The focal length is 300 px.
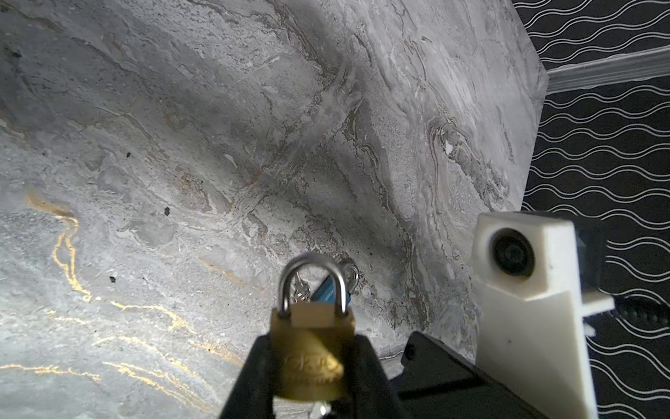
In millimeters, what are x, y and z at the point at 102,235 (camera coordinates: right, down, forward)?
(-158, 16, 191)

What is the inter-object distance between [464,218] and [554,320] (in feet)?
1.251

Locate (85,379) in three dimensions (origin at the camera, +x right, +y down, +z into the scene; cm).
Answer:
(-16.8, 10.6, 19.8)

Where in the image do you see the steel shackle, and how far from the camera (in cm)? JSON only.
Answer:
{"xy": [312, 282], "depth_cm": 31.2}

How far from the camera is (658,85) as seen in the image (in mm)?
585

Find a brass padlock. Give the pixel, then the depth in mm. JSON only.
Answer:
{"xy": [310, 346], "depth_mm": 85}

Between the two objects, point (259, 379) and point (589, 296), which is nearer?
point (259, 379)

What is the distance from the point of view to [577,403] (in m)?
0.133

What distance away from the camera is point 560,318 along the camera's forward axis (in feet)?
0.438

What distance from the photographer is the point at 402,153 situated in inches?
15.00

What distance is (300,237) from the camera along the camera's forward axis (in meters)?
0.296

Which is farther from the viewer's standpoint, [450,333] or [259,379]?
[450,333]

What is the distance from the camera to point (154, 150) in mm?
204

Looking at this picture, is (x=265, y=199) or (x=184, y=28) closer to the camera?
(x=184, y=28)

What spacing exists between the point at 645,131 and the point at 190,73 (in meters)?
0.772

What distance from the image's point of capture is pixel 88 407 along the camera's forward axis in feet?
0.660

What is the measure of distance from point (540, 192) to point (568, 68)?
26.3cm

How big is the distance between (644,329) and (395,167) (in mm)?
468

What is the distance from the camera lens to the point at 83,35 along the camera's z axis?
0.169m
